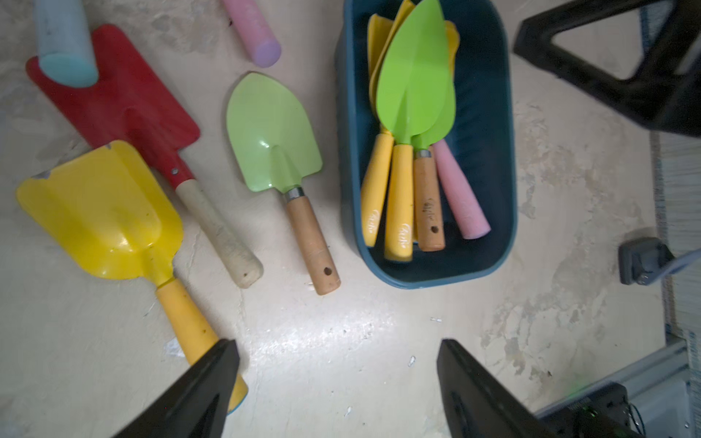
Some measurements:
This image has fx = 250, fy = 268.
Q: Along the hand's own axes, what displacement gets it to the dark teal storage box at 480,137? Measure in m.
A: right 0.147, up 0.038, forward 0.197
Q: Work out how far left or right the shovel at 271,135 is from the claw. Measure in m.
A: left 0.060
Q: how far do I still have to push forward to be even with the shovel at 271,135
Measure in m.
A: 0.163
Q: Does the yellow handle at 195,335 appear on the right-hand side relative to the gripper? Write 1 for yes and 0 for no.
A: 0
